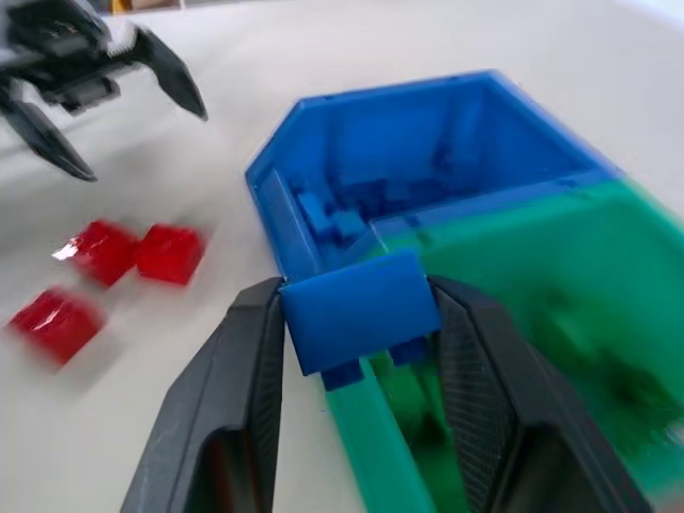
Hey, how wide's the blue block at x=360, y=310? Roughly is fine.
about 2 cm

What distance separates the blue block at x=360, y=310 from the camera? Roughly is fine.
about 9 cm

